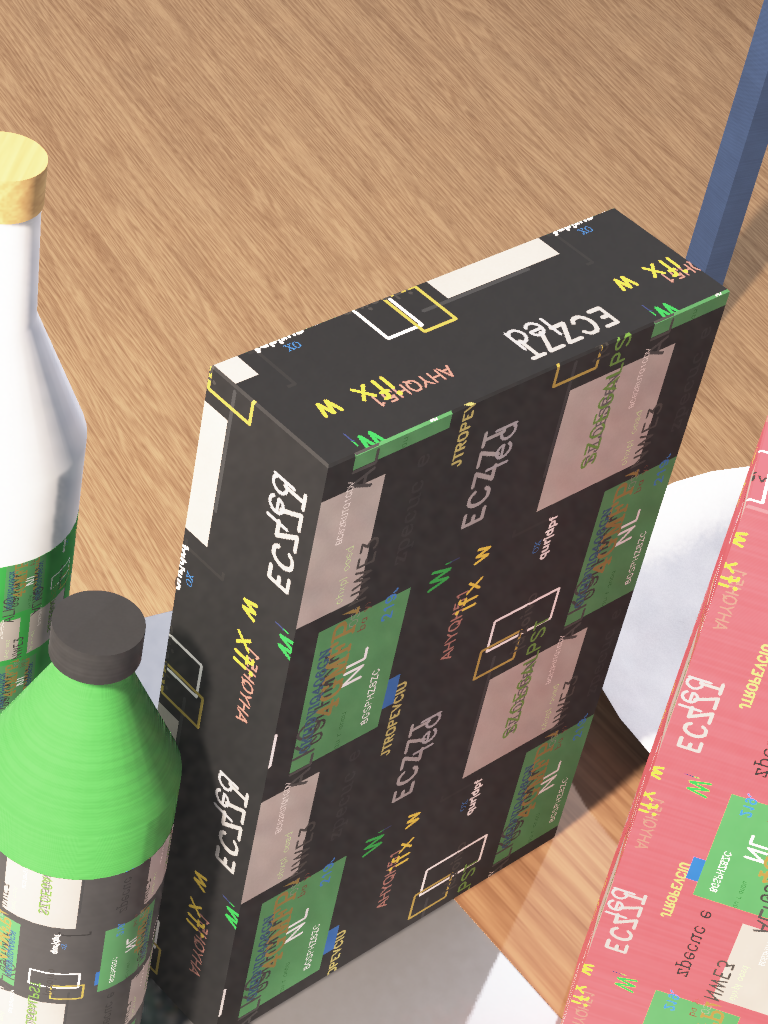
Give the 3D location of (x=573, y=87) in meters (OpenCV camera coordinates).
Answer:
(0.245, -0.548, 3.089)

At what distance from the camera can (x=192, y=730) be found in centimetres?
83.4

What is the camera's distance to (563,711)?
943 mm

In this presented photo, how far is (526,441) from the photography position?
79.4cm

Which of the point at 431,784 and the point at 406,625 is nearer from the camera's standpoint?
the point at 406,625

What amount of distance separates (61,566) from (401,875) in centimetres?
18.0

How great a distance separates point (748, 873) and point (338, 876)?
15.4 centimetres

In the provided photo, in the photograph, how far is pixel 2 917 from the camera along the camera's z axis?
2.666 feet

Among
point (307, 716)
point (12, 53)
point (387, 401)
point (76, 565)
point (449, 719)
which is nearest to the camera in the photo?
point (387, 401)

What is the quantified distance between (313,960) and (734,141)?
175.0 cm

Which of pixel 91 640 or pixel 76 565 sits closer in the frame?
pixel 91 640

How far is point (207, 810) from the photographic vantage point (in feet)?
2.77

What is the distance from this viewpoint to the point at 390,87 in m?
3.01

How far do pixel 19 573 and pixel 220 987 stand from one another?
170 mm

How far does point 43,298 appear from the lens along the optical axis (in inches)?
100.66

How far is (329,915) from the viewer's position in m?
0.91

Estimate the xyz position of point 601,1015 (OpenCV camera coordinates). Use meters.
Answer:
(0.082, 0.191, 0.905)
